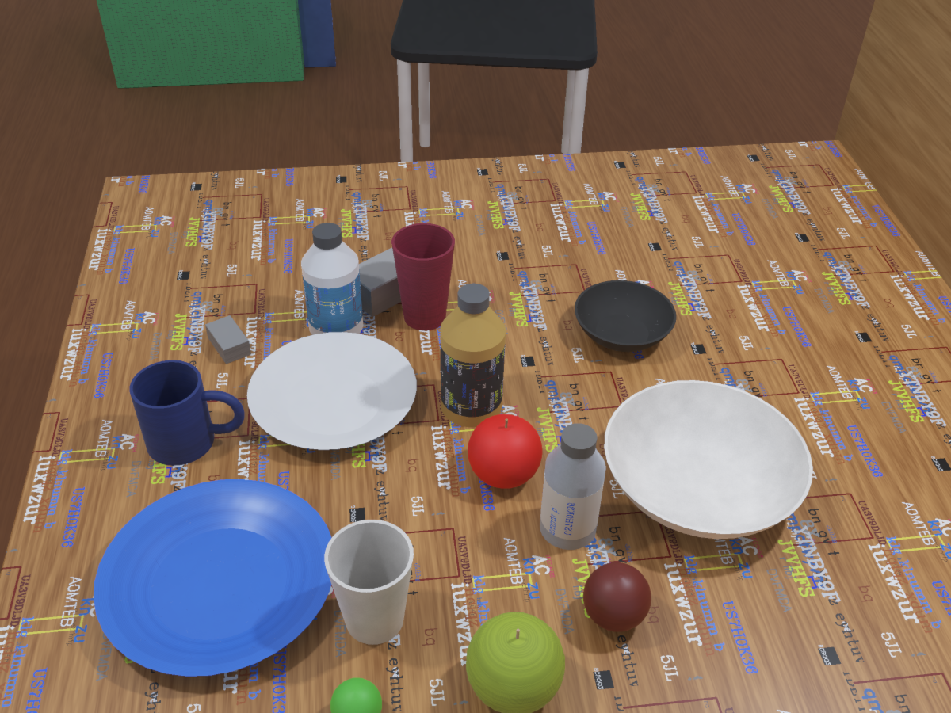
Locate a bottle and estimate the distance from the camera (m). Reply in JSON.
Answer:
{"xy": [572, 489], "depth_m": 0.862}

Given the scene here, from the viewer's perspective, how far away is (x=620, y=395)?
3.503 feet

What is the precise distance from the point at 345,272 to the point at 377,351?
9.1cm

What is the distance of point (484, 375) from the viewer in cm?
98.4

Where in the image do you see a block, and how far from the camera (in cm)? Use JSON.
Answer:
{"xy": [228, 339], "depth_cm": 109.2}

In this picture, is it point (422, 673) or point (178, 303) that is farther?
point (178, 303)

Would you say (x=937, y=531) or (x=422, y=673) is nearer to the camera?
(x=422, y=673)

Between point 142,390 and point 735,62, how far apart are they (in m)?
2.593

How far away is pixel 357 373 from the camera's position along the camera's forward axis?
3.544 feet

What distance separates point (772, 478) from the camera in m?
0.965

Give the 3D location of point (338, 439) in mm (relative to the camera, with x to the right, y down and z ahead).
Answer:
(-135, 82, 1002)

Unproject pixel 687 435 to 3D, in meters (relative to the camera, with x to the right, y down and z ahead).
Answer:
(0.212, 0.079, 1.013)

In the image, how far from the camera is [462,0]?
2.313 metres

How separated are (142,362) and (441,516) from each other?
38.7 cm

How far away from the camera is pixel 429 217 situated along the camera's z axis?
4.278 ft

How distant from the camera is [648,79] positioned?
3.023m

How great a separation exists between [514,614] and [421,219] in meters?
0.640

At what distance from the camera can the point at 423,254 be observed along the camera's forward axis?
1131mm

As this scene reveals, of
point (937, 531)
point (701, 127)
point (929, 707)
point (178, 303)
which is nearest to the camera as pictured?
point (929, 707)
